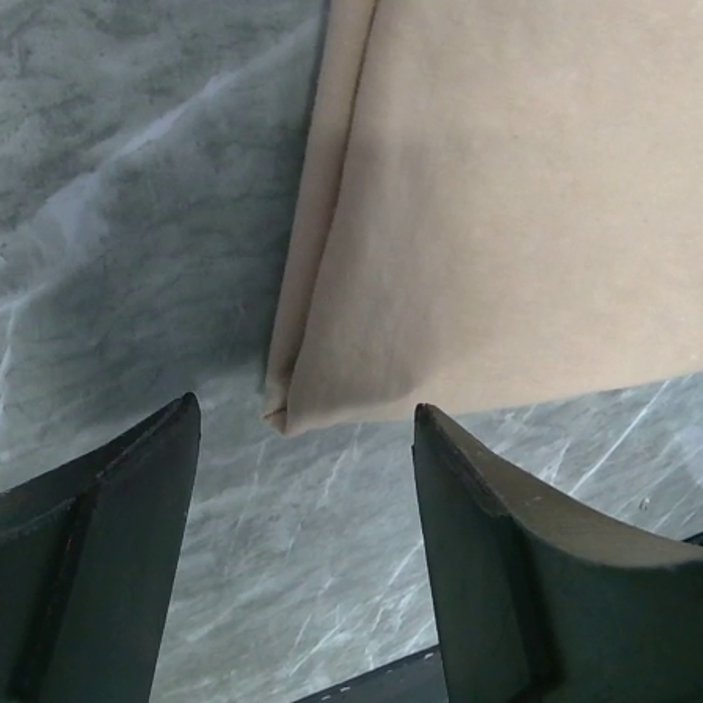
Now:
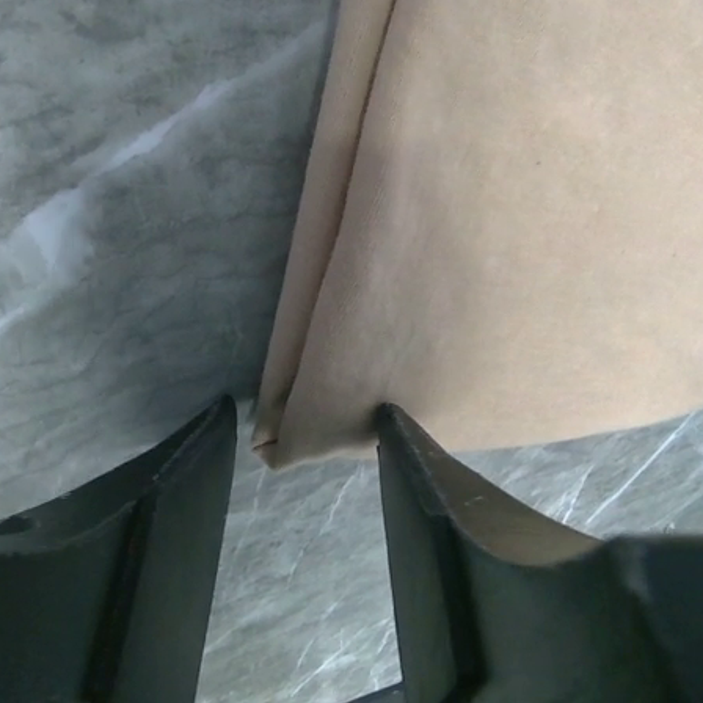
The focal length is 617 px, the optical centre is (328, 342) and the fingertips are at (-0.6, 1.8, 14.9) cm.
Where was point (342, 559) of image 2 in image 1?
[337, 534]
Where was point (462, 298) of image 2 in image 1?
[451, 267]
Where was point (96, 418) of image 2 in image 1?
[107, 392]
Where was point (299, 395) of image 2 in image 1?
[304, 364]
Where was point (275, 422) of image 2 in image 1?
[283, 391]
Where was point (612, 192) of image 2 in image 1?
[584, 162]
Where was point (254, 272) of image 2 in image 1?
[255, 250]
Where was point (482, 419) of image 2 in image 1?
[477, 383]
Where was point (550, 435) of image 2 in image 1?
[540, 396]
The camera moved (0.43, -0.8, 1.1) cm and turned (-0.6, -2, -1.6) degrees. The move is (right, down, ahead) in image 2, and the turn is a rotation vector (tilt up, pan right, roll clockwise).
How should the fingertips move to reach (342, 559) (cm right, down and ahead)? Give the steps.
In image 1: (337, 534)
Lens distortion: small
With the camera's turn undone = (337, 534) rotated by (0.6, 2, 1.6) degrees = (353, 528)
Shift in y = 528 - 559 = -31 px
Pixels from centre = 528 - 342 = 186 px
Depth = (focal length * move down - pixels from centre * move ahead) / shift = (617 * (-0.8) - 186 * 1.1) / (-31) = (-493.6 - 204.6) / (-31) = -698.2 / (-31) = 22.5 cm
Right of the camera = (x - centre x) * depth / focal length = (342 - 328) * 22.5 / 617 = 0.5 cm
Down from the camera = (y - centre y) * depth / focal length = (559 - 342) * 22.5 / 617 = 7.9 cm
Offset = (right, down, depth) - fingertips = (0.5, 7.9, 22.5) - (-0.6, 1.8, 14.9) = (1.1, 6.1, 7.6) cm
Between the fingers? no
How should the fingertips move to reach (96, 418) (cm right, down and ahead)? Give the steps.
In image 1: (107, 392)
Lens distortion: small
With the camera's turn undone = (107, 392) rotated by (0.6, 2, 1.6) degrees = (130, 379)
Shift in y = 379 - 418 = -39 px
Pixels from centre = 379 - 342 = 37 px
Depth = (focal length * move down - pixels from centre * move ahead) / shift = (617 * (-0.8) - 37 * 1.1) / (-39) = (-493.6 - 40.7) / (-39) = -534.3 / (-39) = 13.7 cm
Right of the camera = (x - centre x) * depth / focal length = (96 - 328) * 13.7 / 617 = -5.2 cm
Down from the camera = (y - centre y) * depth / focal length = (418 - 342) * 13.7 / 617 = 1.7 cm
Offset = (right, down, depth) - fingertips = (-5.2, 1.7, 13.7) - (-0.6, 1.8, 14.9) = (-4.6, -0.1, -1.2) cm
Between the fingers? maybe
